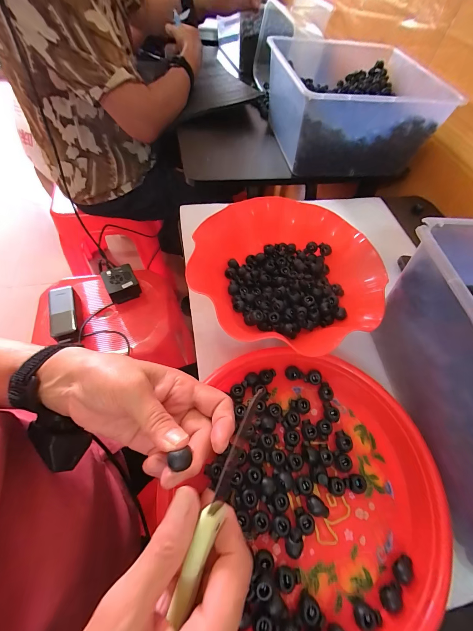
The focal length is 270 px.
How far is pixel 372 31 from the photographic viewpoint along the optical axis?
2.263 ft

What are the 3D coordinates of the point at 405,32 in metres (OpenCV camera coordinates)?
(0.409, -0.687, 0.648)

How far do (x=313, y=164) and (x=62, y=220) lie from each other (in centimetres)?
78.1

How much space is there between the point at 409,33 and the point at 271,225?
70.4cm

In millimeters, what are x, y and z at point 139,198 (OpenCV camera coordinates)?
(-281, -338, 783)

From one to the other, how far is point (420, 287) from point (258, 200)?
0.762ft

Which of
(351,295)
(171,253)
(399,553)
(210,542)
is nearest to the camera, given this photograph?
(210,542)

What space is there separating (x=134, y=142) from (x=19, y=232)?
5.875ft

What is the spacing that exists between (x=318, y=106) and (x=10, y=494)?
1.985 feet

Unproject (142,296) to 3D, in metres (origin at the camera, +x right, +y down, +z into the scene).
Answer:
(-0.243, -0.051, 0.701)

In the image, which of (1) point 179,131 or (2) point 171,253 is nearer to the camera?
(1) point 179,131

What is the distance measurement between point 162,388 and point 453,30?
2.538 ft

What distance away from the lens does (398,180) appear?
59.6cm

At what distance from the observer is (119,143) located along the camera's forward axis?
691 millimetres

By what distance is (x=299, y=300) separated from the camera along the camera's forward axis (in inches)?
12.94

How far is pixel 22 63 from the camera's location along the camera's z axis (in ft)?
1.731

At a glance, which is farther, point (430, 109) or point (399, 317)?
point (430, 109)

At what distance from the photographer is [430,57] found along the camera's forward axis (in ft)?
1.863

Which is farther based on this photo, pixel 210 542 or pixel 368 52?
pixel 368 52

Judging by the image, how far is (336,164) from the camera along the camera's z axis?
1.751 ft

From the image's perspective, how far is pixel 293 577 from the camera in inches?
8.20

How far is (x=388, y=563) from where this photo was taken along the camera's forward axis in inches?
8.83

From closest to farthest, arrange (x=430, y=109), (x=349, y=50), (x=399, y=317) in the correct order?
(x=399, y=317), (x=430, y=109), (x=349, y=50)
